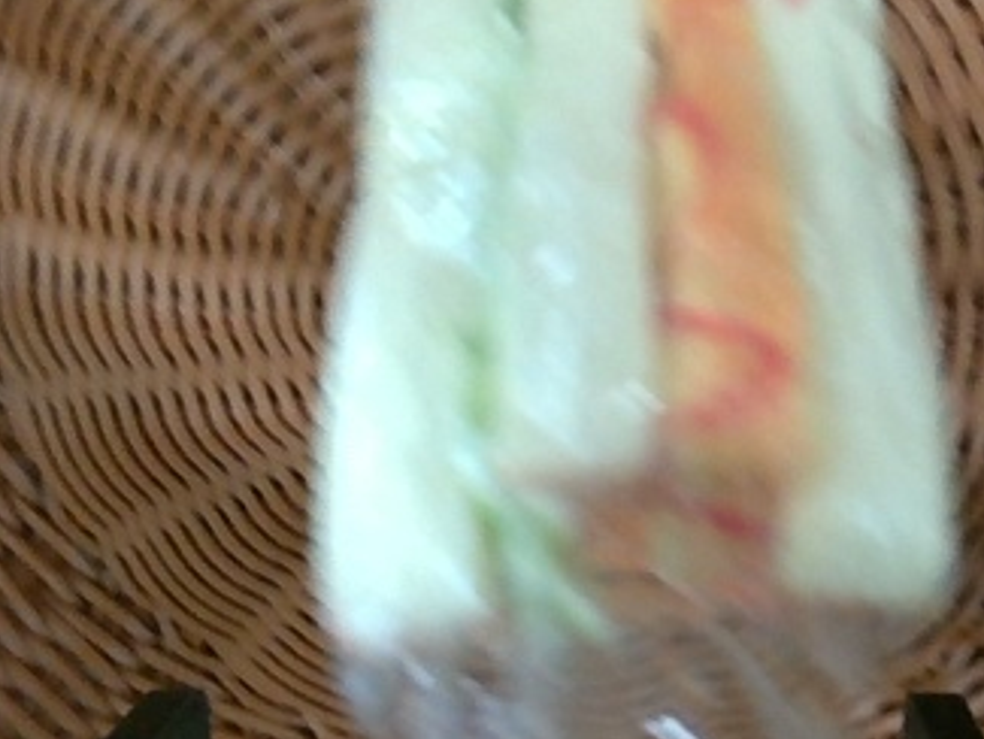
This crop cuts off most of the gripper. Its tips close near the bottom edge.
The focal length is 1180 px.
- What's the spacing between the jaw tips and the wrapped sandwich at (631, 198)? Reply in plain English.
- Right now, the wrapped sandwich at (631, 198) is 8.1 cm from the gripper tips.
